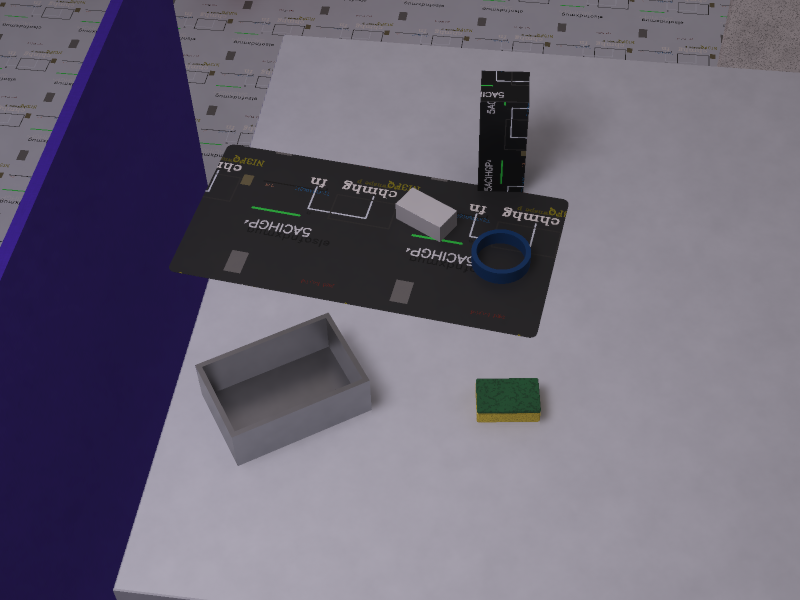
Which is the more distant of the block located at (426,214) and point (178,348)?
point (178,348)
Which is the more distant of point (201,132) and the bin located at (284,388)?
point (201,132)
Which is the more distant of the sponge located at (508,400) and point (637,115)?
point (637,115)
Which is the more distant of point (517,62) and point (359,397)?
point (517,62)
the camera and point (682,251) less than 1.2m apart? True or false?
false
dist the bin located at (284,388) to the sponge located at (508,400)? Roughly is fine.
0.3m
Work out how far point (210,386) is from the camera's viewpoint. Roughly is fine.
1.8m
